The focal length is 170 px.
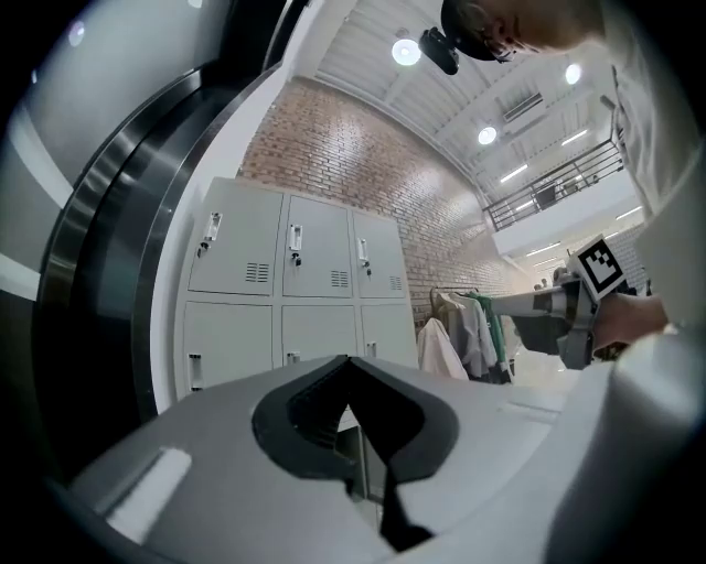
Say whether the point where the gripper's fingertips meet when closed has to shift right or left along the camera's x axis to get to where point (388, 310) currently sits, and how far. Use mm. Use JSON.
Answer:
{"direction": "right", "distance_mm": 147}

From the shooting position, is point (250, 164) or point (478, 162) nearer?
point (250, 164)

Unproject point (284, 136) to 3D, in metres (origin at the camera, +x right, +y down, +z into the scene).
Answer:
(-0.713, -1.453, 1.270)

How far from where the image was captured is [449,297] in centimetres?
120.3

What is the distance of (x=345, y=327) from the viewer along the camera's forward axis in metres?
0.623

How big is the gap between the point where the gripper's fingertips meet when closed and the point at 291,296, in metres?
0.499

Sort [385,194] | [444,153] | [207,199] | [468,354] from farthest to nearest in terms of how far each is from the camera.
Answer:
[444,153] → [385,194] → [468,354] → [207,199]

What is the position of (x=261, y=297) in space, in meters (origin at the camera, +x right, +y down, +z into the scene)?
(-0.306, 0.055, 0.502)

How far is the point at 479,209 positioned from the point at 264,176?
15.069 ft

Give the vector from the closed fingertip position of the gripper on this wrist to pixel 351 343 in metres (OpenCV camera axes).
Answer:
(-0.024, 0.185, 0.504)

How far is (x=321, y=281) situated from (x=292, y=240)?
195 mm

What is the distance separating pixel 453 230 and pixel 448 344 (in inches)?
80.38

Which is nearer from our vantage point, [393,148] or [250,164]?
[250,164]

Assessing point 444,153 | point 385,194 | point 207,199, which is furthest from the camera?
point 444,153

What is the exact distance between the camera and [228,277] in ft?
1.529

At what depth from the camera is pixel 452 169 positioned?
3324 mm

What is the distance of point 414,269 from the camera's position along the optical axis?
1.581 metres

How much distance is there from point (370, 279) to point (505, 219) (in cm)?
531.1

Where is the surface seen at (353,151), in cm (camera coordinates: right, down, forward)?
(-2.4, -151.8, 165.4)

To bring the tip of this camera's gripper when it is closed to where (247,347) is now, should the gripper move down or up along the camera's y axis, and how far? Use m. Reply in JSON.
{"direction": "down", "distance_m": 0.148}

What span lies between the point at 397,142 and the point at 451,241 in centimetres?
189.7

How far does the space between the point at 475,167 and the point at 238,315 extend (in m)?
5.742

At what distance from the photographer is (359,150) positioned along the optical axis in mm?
1710

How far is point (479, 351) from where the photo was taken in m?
0.925

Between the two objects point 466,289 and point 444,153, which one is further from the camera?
point 444,153

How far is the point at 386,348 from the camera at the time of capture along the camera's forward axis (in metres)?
0.694

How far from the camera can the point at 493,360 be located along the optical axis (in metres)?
0.911
